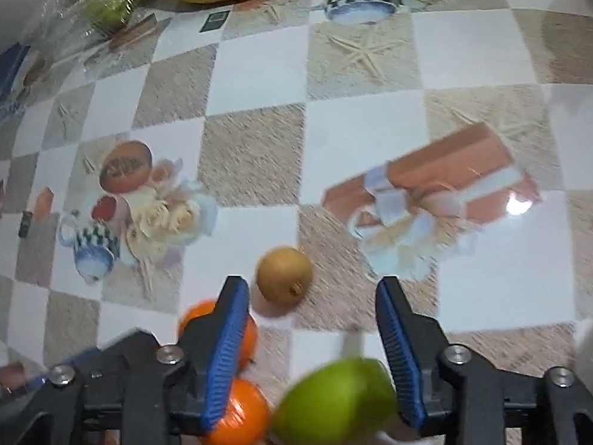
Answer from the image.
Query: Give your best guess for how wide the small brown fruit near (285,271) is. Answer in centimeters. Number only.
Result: 2.4
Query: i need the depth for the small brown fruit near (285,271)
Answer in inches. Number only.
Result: 6.0
